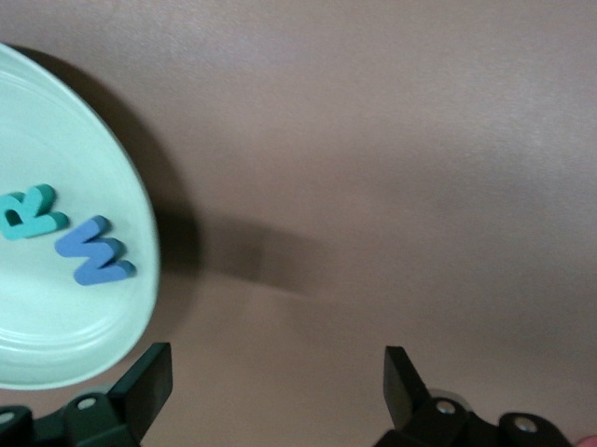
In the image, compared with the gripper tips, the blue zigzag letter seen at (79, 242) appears higher.
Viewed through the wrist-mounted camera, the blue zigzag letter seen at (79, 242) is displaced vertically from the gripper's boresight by 5 cm up.
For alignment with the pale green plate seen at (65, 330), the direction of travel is left.
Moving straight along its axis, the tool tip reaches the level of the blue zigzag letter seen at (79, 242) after 4 cm.
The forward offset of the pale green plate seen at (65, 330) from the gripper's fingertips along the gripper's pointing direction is 6 cm.
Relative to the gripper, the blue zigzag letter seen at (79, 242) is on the left.
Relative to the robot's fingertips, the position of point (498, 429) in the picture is lower.
